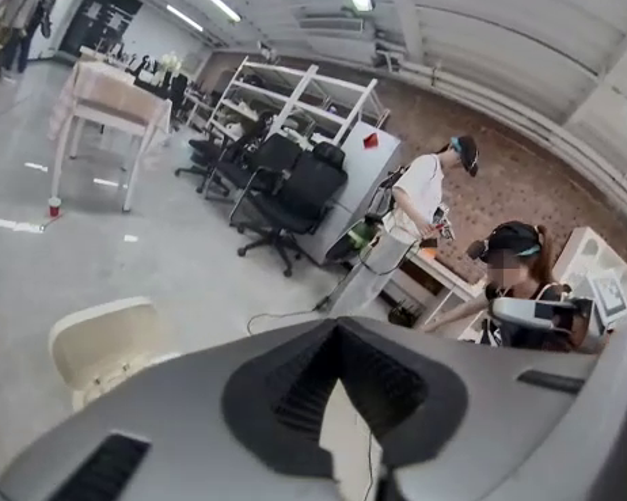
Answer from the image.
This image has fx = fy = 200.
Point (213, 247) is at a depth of 1.4m.
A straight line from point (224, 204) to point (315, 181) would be 1.0m long.
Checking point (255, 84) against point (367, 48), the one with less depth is point (367, 48).
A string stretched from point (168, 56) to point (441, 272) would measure 2.9m.
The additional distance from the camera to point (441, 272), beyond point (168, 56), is 0.8m.
